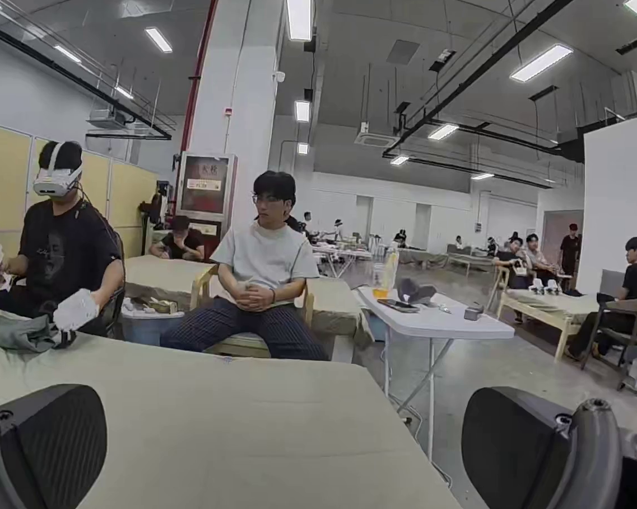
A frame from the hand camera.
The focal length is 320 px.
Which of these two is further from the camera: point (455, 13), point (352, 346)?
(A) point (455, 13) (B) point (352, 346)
A
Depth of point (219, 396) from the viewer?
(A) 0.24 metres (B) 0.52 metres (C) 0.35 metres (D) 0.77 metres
D
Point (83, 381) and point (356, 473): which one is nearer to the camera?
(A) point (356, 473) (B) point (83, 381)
A
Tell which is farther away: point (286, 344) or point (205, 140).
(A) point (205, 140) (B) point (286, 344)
A
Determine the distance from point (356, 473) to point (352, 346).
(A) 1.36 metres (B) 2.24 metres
A
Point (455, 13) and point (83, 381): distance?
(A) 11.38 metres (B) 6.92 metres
B
